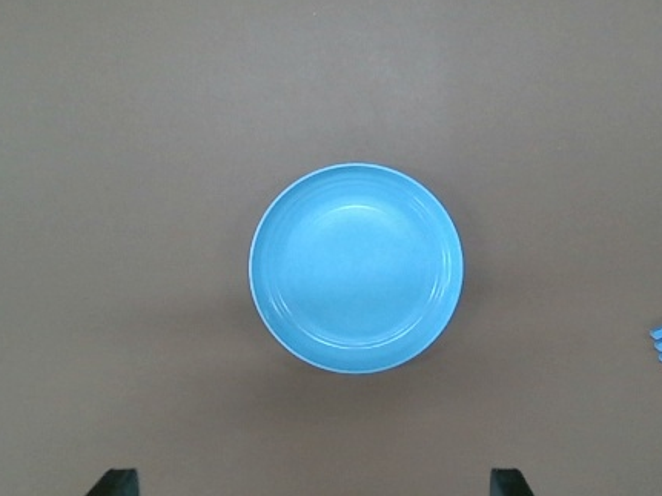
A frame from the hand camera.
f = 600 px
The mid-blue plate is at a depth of 569 mm.
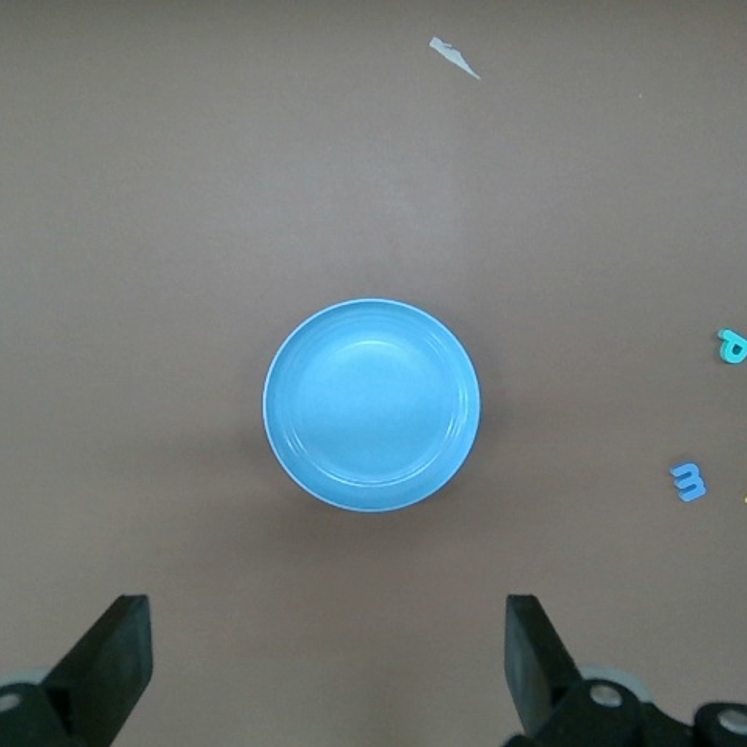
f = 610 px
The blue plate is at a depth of 569 mm.
